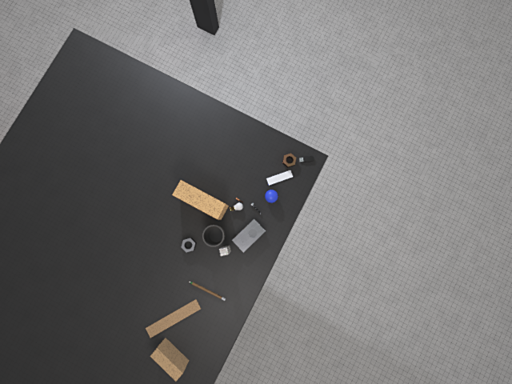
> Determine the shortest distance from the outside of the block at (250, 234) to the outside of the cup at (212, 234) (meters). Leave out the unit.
0.02
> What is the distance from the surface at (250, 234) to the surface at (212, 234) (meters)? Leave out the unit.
0.12
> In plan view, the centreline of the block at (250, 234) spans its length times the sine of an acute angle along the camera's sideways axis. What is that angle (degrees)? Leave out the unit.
45
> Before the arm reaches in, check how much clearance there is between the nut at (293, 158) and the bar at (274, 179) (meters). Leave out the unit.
0.01
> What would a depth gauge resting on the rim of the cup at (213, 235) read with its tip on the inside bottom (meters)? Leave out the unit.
0.07
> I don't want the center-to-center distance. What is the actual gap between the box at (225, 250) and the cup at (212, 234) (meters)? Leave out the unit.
0.01
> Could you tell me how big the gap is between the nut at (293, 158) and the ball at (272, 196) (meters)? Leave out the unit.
0.09
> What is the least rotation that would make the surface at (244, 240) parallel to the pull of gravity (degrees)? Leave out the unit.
90
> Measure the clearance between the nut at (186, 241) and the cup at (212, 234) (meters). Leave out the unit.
0.04
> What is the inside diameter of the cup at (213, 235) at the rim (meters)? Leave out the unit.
0.06
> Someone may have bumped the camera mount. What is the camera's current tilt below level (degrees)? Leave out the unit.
84
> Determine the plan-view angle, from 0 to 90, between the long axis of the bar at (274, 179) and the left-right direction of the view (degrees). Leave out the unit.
20
